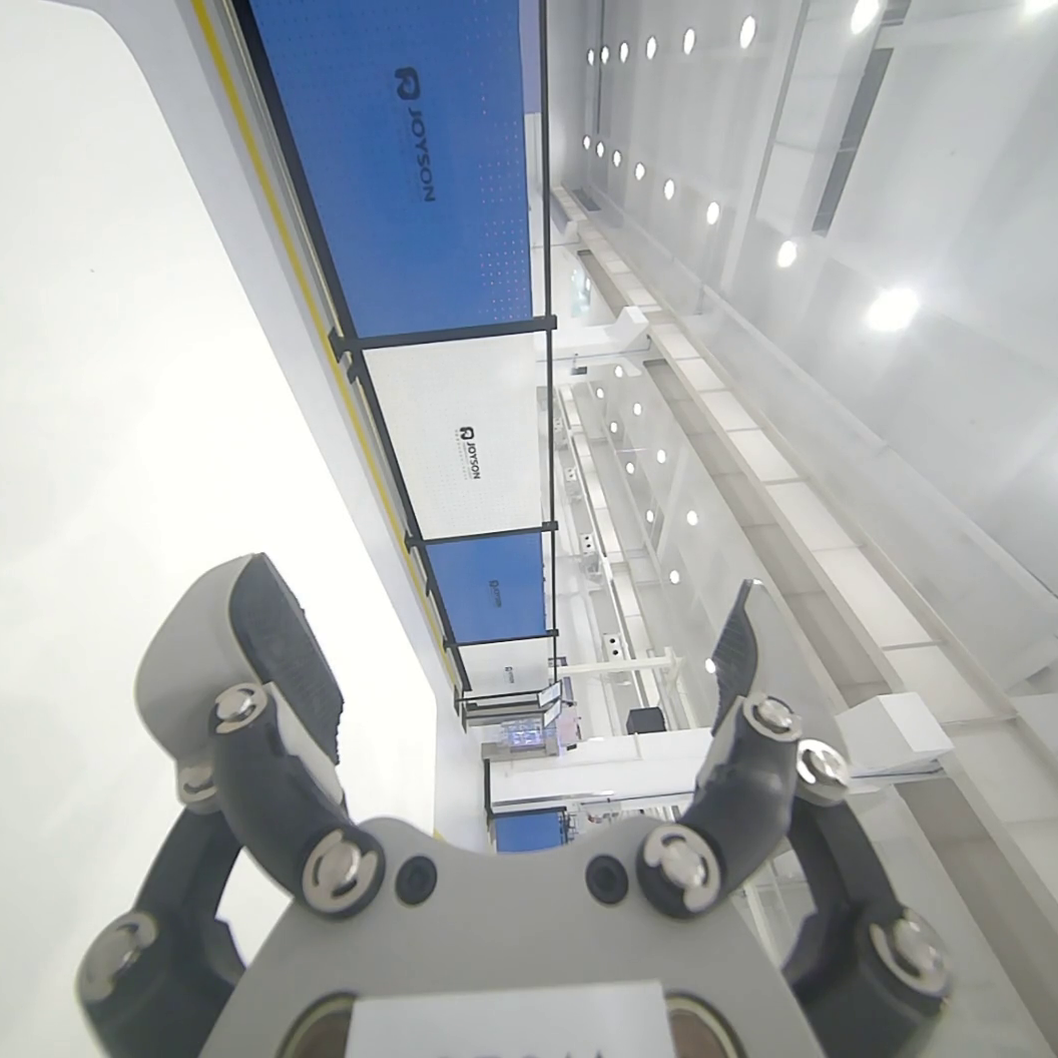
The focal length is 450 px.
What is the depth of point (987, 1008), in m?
2.339
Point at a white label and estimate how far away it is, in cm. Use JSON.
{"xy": [583, 1019], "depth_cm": 4.4}
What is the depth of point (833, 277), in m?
3.501
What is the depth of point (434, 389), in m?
2.357
